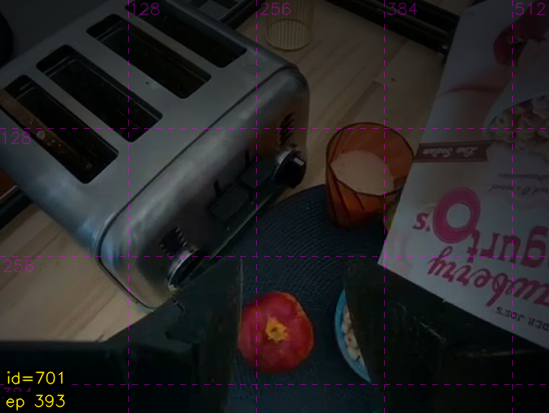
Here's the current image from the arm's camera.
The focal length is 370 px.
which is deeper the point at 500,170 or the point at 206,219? Comparing how far the point at 500,170 and the point at 206,219 are from the camera, the farther is the point at 206,219.
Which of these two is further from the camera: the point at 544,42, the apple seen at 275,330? Checking the point at 544,42 against the apple seen at 275,330, the farther from the camera turns out to be the apple seen at 275,330.
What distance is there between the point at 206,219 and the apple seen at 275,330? The apple seen at 275,330 lies at a distance from the point at 206,219 of about 11.8 centimeters.
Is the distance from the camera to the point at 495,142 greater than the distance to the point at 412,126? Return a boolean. false
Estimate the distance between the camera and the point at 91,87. The z-distance from the camera to the point at 91,87 is 34.5 centimeters.
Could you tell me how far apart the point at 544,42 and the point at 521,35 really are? The 3D distance between the point at 544,42 and the point at 521,35 comes to 2.0 centimeters.
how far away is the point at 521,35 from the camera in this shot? The point at 521,35 lies at roughly 27.8 centimeters from the camera.
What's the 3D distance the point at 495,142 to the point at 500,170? As the crow flies, the point at 495,142 to the point at 500,170 is 2.4 centimeters.
